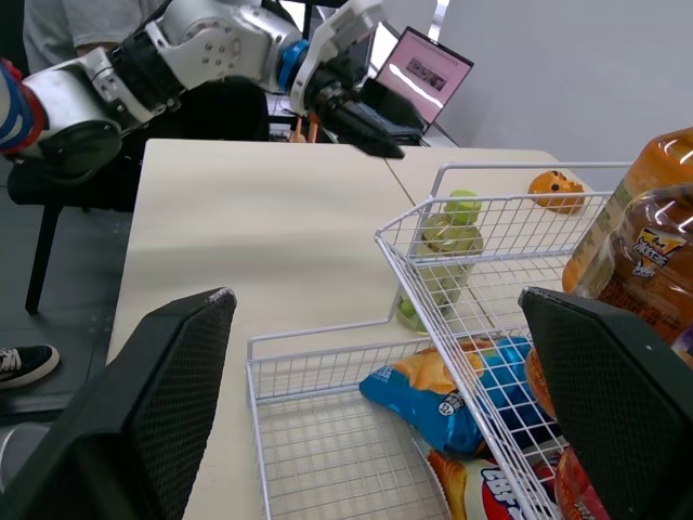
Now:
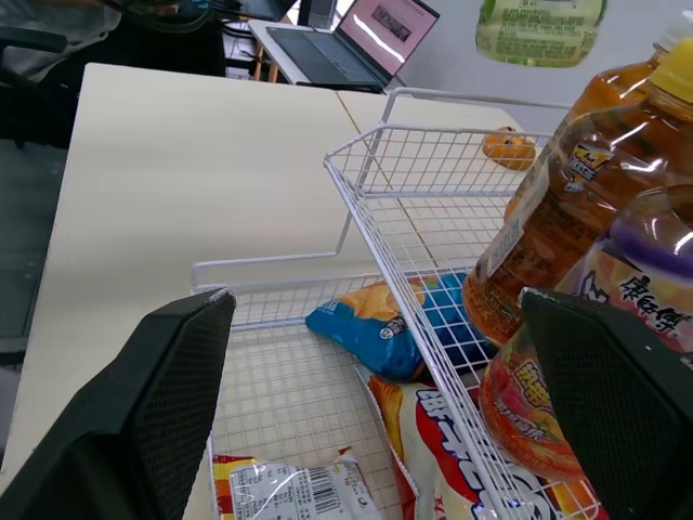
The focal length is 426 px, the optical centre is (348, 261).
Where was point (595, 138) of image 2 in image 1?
[662, 221]
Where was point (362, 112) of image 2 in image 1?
[403, 165]
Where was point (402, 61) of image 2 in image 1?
[440, 106]
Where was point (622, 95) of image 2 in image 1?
[682, 160]
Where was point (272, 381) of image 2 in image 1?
[328, 453]
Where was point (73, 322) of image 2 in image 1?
hidden
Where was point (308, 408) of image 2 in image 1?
[366, 483]
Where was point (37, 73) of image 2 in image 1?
hidden
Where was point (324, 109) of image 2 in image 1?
[366, 166]
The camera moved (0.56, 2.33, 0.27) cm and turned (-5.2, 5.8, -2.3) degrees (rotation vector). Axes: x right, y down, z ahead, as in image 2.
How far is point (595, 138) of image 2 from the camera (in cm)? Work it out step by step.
Same point in image 1: (662, 221)
Lens distortion: small
Corrected for the turn = (662, 221) rotated by (5.2, -5.8, 2.3) degrees = (605, 197)
Disparity in y = 197 - 138 = 59 px
Pixels from centre = 197 - 261 = -64 px
Depth = (focal length * move down - pixels from centre * move ahead) / disparity = (426 * 2.33 - (-64) * 0.27) / 59 = (992.58 - (-17.28)) / 59 = 1009.86 / 59 = 17.1 cm
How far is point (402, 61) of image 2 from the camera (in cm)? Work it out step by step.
Same point in image 1: (440, 106)
Lens distortion: small
Corrected for the turn = (440, 106) rotated by (5.2, -5.8, 2.3) degrees = (405, 67)
Disparity in y = 67 - 61 = 6 px, too small to triangulate
Depth by eye: about 108.8 cm
